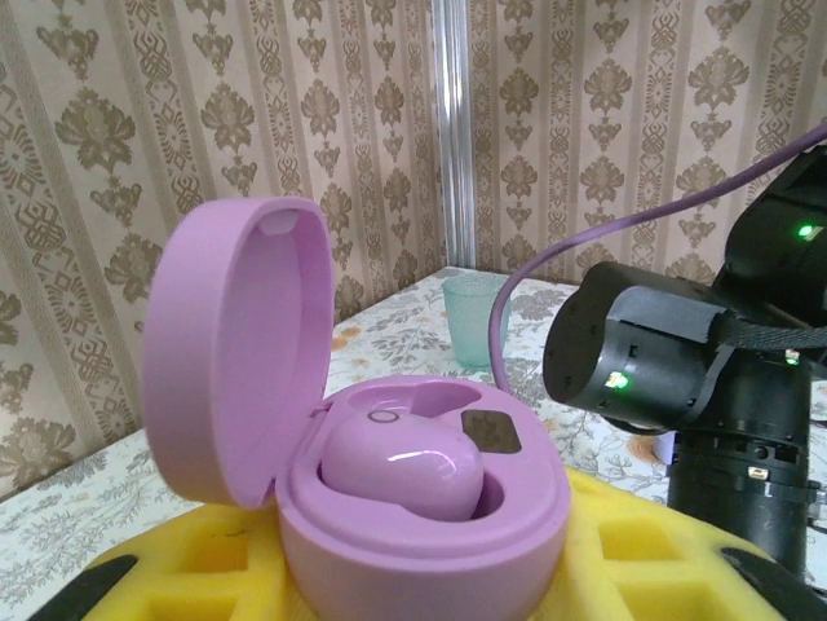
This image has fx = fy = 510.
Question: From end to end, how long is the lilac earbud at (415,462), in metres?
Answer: Approximately 0.021 metres.

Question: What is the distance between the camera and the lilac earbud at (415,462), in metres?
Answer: Maybe 0.060 metres.

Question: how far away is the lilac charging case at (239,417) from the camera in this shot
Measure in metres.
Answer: The depth is 0.066 metres.

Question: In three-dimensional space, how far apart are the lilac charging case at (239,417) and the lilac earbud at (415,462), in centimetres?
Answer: approx 2.4 centimetres

